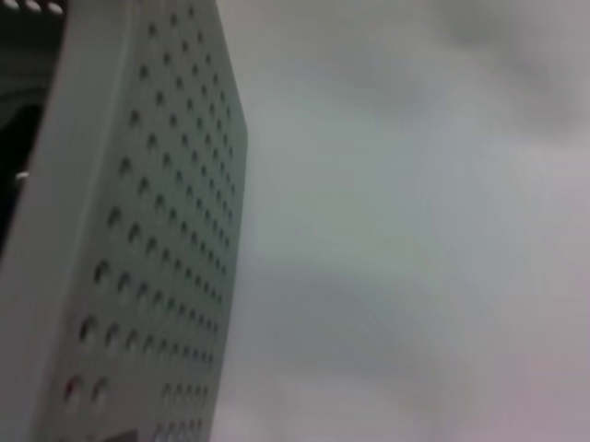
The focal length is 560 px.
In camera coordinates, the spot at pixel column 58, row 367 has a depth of 88 millimeters.
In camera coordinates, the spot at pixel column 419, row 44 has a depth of 255 millimeters.
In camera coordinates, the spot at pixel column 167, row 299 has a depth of 138 millimeters.
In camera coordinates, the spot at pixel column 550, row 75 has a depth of 244 millimeters.
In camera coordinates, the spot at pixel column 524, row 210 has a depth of 227 millimeters.
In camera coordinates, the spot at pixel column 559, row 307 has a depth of 215 millimeters.
